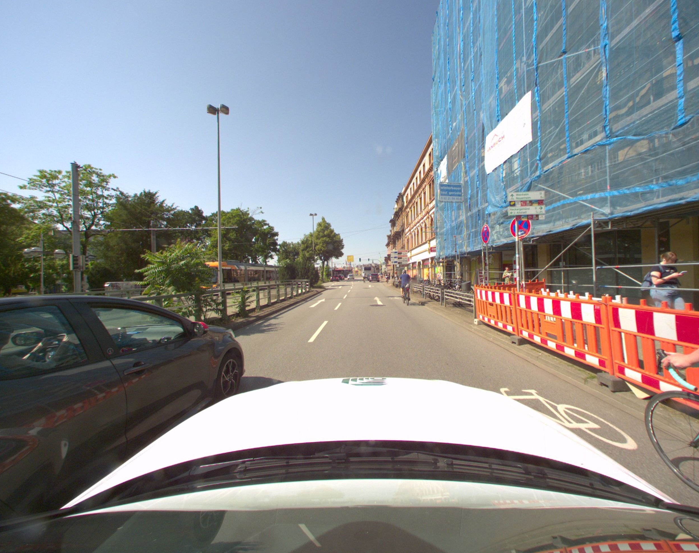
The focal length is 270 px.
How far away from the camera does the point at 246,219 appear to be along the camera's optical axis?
56983mm

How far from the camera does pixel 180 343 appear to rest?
2421 millimetres

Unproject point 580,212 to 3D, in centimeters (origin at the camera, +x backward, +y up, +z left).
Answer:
(-722, 174, -634)

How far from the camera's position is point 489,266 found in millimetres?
17316

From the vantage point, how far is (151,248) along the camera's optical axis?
28.6m

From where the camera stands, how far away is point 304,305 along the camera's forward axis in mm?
15791

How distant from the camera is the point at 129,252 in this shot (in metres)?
29.4

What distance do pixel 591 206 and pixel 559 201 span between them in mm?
1264

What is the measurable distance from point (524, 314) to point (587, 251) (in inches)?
208

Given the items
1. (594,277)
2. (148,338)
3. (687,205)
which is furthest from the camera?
(594,277)

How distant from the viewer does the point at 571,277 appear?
412 inches

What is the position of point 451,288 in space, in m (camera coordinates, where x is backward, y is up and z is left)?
(-13.17, -0.60, -5.02)

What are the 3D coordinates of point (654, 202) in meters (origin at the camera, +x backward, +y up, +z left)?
(-5.33, 1.49, -6.26)

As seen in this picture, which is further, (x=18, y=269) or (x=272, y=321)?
(x=18, y=269)

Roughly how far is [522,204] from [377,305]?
8136mm

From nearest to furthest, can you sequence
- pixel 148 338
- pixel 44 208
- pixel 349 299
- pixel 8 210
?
pixel 148 338 → pixel 349 299 → pixel 8 210 → pixel 44 208

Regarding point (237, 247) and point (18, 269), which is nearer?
point (18, 269)

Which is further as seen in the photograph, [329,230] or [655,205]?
[329,230]

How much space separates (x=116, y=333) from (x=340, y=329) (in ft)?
19.7

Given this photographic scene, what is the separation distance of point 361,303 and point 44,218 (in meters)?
48.7

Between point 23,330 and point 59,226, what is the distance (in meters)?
56.6

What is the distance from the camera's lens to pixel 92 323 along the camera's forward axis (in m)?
2.00

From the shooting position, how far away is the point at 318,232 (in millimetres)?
56812
